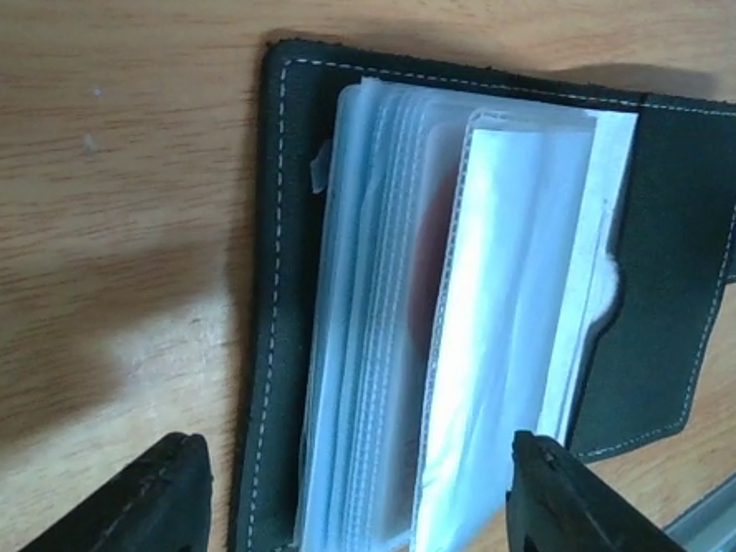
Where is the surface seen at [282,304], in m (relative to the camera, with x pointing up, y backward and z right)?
(-0.005, -0.117, -0.015)

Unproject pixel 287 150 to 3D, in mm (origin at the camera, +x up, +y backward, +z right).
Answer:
(21, -109, -14)

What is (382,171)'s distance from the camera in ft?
0.36

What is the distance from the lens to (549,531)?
0.07m

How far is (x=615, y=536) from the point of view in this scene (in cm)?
6.6

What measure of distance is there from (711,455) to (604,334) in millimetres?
149

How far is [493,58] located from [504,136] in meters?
0.03

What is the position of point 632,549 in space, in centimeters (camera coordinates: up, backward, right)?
(-2.6, -6.4, 2.5)

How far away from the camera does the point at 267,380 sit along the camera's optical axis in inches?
4.72

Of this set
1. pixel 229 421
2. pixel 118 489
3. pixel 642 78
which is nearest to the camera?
pixel 118 489

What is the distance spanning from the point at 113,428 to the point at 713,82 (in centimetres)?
19.2

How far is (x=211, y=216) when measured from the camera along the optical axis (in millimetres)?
109

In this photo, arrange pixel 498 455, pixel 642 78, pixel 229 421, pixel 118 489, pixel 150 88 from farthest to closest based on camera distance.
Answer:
pixel 642 78 → pixel 498 455 → pixel 229 421 → pixel 150 88 → pixel 118 489

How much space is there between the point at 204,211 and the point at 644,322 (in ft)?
0.43

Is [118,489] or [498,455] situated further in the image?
[498,455]

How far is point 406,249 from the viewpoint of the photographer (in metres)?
0.11

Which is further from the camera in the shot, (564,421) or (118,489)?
(564,421)

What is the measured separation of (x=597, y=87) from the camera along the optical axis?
0.15 metres

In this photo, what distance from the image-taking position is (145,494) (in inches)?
2.92

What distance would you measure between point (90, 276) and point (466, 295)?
65 millimetres

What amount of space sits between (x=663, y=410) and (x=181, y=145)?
0.563 feet

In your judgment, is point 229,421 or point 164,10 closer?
point 164,10

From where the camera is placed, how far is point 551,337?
15.9 cm
